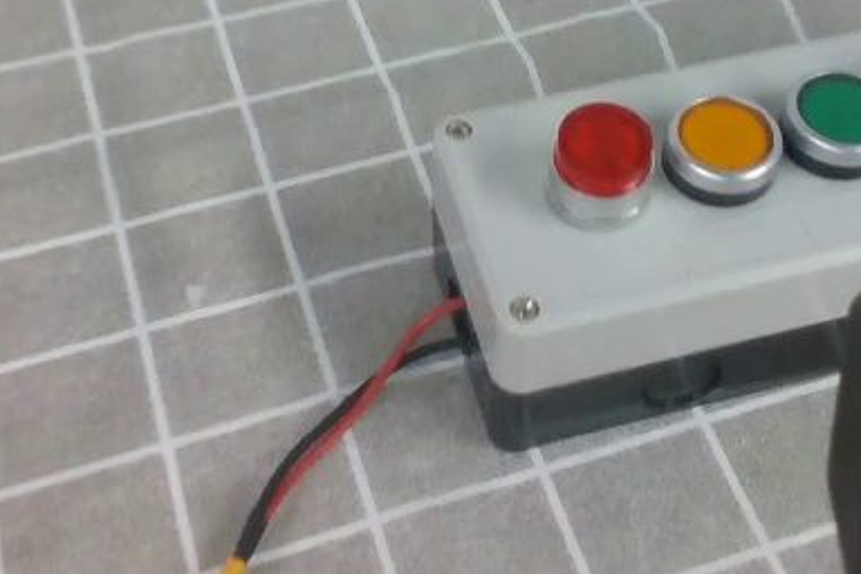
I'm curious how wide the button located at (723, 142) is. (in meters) 0.028 m
